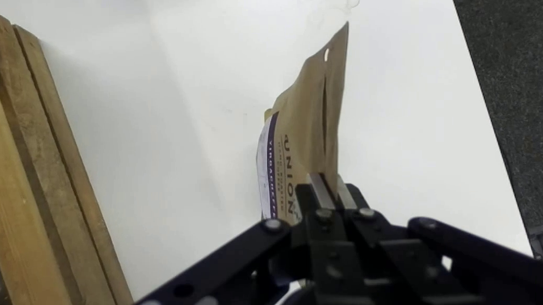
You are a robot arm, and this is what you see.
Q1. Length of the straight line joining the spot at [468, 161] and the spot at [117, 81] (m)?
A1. Approximately 0.380 m.

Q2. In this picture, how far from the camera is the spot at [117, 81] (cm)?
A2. Approximately 36.9 cm.

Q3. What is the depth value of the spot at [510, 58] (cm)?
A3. Approximately 117.4 cm.

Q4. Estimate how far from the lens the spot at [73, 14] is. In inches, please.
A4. Approximately 14.6 in.

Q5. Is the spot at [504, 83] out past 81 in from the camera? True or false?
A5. False.

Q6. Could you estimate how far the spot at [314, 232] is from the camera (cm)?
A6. Approximately 11.6 cm.

